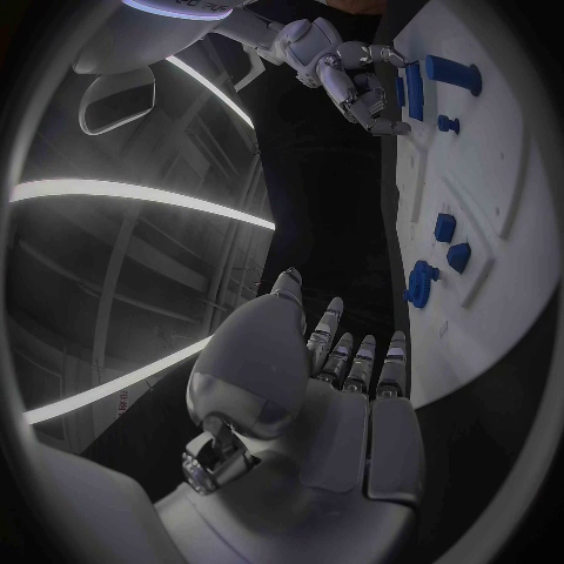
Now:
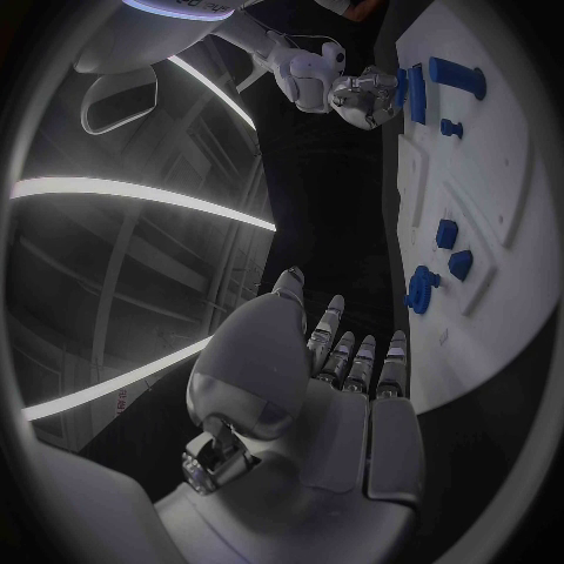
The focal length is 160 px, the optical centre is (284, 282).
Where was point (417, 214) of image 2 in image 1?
[416, 209]
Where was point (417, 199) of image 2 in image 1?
[416, 194]
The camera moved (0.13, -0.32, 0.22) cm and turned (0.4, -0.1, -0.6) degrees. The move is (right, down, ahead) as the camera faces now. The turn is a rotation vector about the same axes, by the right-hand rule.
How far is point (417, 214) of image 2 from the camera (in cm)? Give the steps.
Same point in image 1: (416, 209)
Lens distortion: too large to triangulate
Depth ≈ 19.9 cm
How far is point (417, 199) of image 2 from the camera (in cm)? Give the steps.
Same point in image 1: (416, 194)
Lens distortion: too large to triangulate
Depth ≈ 18.7 cm
